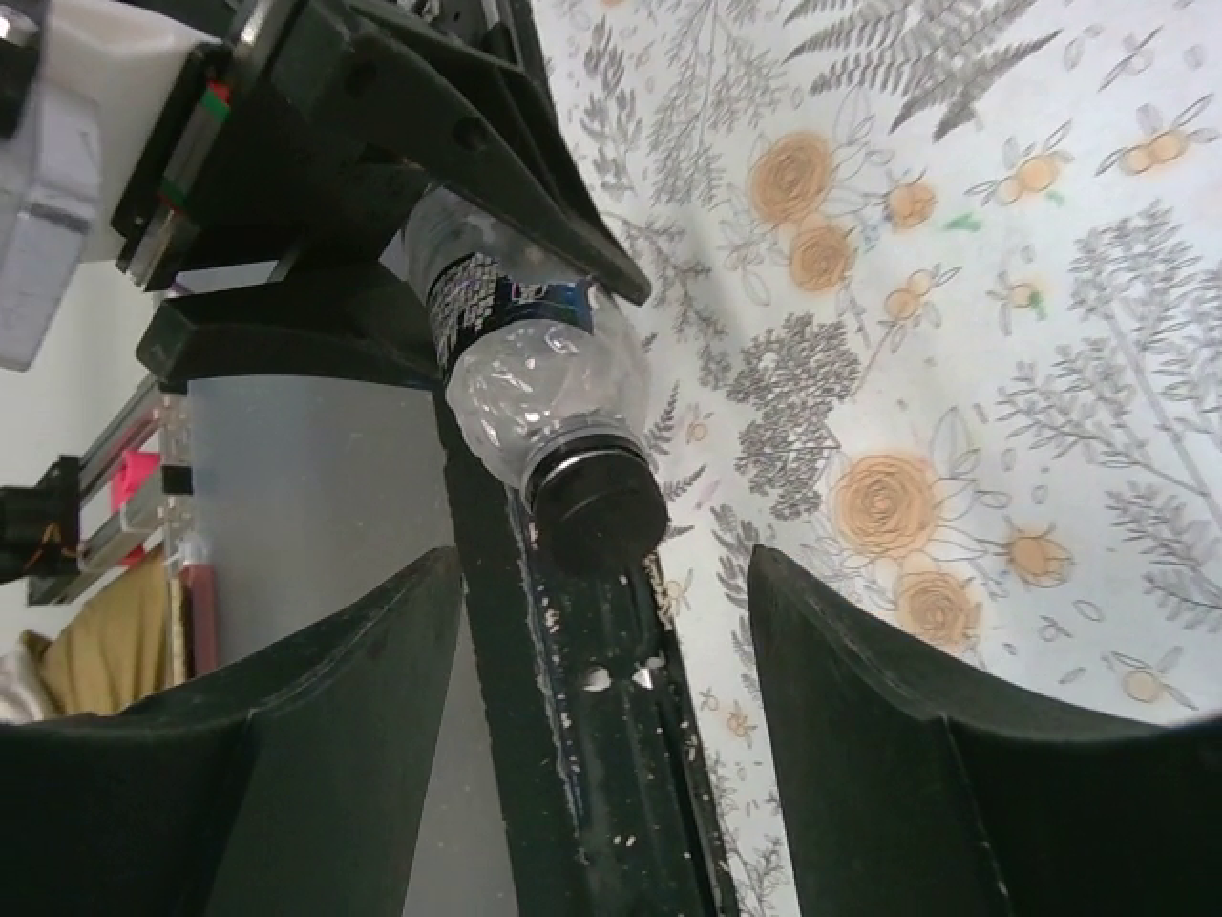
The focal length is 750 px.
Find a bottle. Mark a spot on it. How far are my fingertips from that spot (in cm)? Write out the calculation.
Where the fingertips would meet: pixel (604, 563), depth ≈ 14.9 cm
Bottle: pixel (545, 371), depth ≈ 18.1 cm
Forward = object depth - fingertip depth = 18.1 - 14.9 = 3.2 cm
Right of the fingertips ≈ -1.5 cm
Down from the fingertips ≈ -4.2 cm
Straight-line distance = √(forward² + right² + down²) = √(3.2² + (-1.5)² + (-4.2)²) = 5.5 cm
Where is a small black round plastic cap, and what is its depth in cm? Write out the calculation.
Pixel: (600, 507)
Edge pixels: (535, 525), (663, 497)
Size in pixels = √((663 - 535)² + (525 - 497)²) = 131 px
Real size ≈ 3.0 cm
Distance = focal length · real size / size in pixels = 750 · 3.0 / 131 = 17.2 cm
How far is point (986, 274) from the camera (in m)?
0.27
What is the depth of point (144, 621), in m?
0.89
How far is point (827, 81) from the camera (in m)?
0.32
